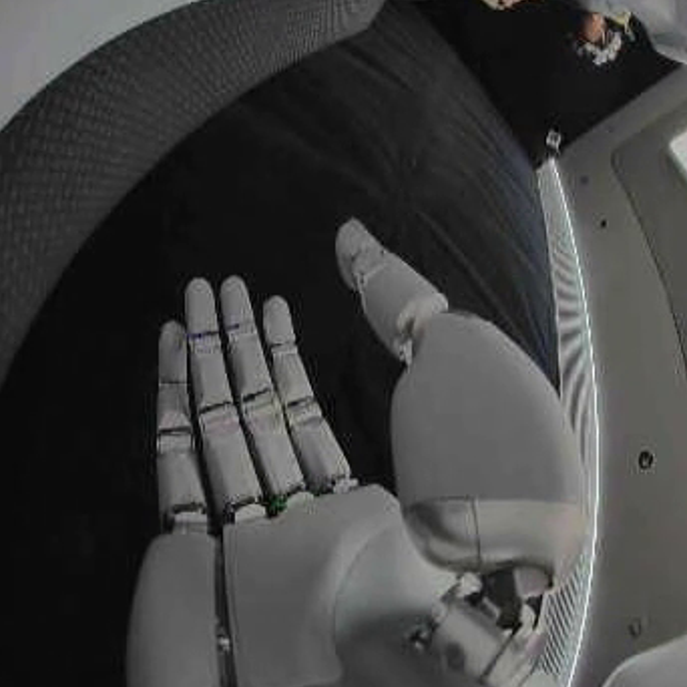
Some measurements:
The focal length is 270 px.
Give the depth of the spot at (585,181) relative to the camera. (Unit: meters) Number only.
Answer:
1.463
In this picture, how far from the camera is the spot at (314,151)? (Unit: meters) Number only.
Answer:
0.736
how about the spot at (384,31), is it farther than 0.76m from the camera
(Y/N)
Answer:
Y
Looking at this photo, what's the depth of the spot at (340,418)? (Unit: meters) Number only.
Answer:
0.629
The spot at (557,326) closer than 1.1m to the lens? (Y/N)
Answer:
N
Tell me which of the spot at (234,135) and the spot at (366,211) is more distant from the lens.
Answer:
spot at (366,211)
